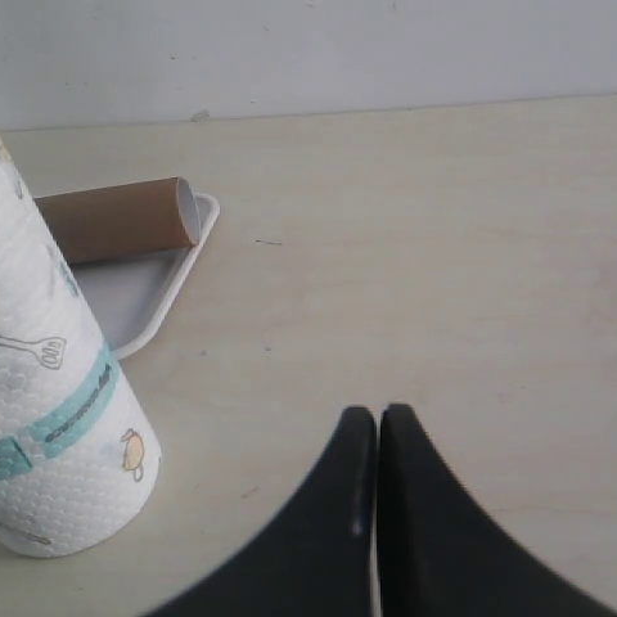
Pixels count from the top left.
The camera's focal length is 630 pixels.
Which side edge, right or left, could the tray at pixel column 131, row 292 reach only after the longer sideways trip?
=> right
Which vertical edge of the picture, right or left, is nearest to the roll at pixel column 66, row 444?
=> left
